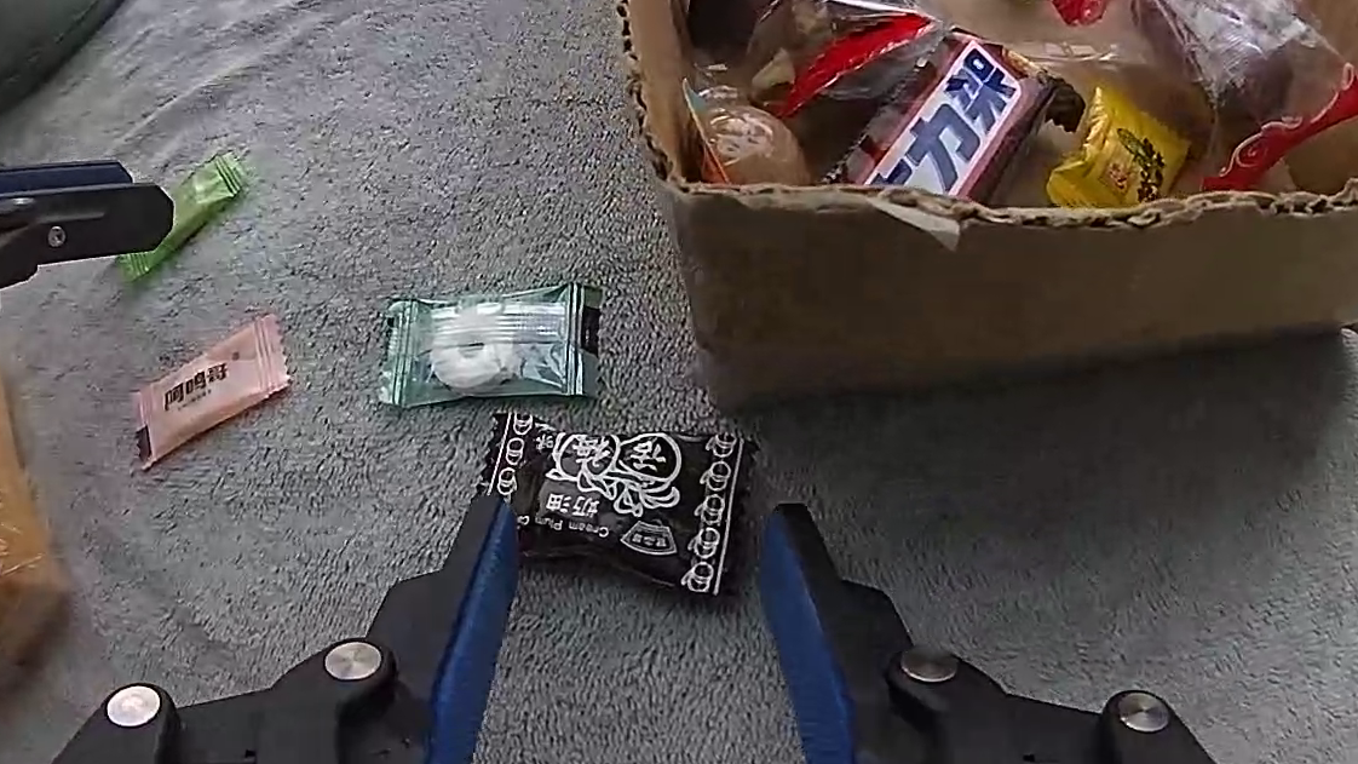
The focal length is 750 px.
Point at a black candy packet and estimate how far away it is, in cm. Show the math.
Pixel: (625, 506)
Edges: (483, 473), (733, 519)
Apparent size = √((733 - 483)² + (519 - 473)²) = 254 px
True size ≈ 4.7 cm
Distance = focal length × true size / apparent size = 750 × 4.7 / 254 = 13.9 cm
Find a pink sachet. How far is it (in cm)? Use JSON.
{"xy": [213, 391], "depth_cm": 15.9}
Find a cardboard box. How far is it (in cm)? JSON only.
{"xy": [1024, 282], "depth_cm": 8.9}
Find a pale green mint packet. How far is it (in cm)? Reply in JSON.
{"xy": [492, 349], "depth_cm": 15.0}
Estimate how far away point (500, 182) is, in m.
0.178
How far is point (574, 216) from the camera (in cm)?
16.8
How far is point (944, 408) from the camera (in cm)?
13.1
